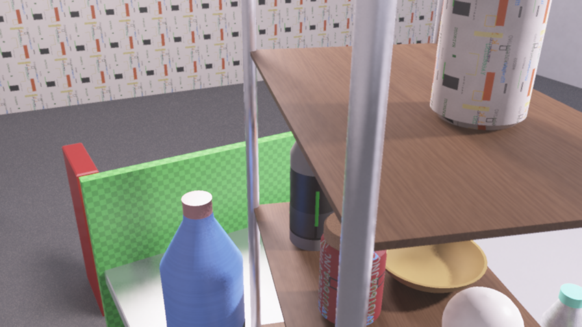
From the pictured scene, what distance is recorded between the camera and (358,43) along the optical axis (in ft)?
0.68

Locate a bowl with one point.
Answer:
(438,266)

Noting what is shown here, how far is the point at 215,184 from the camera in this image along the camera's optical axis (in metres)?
0.97

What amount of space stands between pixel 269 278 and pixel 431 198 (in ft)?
2.12

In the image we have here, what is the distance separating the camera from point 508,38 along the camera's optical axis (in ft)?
1.17

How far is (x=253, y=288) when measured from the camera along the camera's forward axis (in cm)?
75.3

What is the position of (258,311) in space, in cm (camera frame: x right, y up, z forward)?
(-4.8, -21.8, 77.3)

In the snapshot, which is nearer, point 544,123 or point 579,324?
point 544,123

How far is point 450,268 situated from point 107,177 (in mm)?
560

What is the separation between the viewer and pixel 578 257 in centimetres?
96.6

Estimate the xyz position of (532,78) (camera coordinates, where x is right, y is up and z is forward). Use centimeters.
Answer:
(17.6, 6.2, 38.1)

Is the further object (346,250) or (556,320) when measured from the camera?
(556,320)

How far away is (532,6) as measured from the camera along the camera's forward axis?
348mm

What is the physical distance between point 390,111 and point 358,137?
212mm

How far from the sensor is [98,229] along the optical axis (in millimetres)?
882

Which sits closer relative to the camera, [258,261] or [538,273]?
[258,261]

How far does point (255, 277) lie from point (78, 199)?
0.97 meters

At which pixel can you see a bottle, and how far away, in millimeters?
(202,270), 520 millimeters

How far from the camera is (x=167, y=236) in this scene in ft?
3.15
